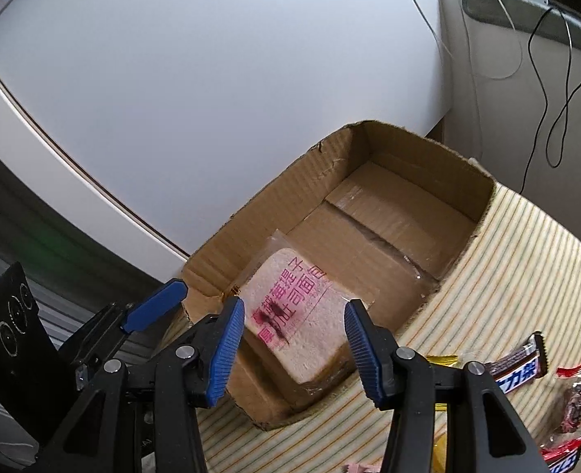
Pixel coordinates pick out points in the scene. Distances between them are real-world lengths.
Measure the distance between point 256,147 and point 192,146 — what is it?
0.232ft

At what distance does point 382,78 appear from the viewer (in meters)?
0.301

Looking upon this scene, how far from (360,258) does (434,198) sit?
0.103 meters

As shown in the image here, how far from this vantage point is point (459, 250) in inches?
7.56

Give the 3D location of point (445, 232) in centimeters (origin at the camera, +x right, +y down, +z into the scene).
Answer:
(14.6, -0.4, 20.6)

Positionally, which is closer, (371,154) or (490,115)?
(371,154)

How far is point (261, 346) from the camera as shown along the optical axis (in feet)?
0.615

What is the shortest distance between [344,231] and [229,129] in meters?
0.153

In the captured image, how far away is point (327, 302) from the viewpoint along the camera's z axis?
17.9 centimetres

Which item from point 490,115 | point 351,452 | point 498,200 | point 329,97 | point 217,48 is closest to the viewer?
point 351,452

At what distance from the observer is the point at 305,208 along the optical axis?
0.900ft

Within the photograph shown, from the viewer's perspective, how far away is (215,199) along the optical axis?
10.06 inches

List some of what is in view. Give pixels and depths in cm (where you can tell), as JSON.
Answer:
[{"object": "cardboard box", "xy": [392, 211], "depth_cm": 24.0}, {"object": "bagged bread slice", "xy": [302, 309], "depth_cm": 18.1}, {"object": "striped worktop", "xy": [515, 268]}]

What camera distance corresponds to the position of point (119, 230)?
19.6 cm

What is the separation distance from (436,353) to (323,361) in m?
0.095

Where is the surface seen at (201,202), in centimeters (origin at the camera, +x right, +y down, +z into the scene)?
(-9.1, -3.5, 24.8)

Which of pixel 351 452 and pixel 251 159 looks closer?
pixel 351 452

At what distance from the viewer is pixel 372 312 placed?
7.85 inches
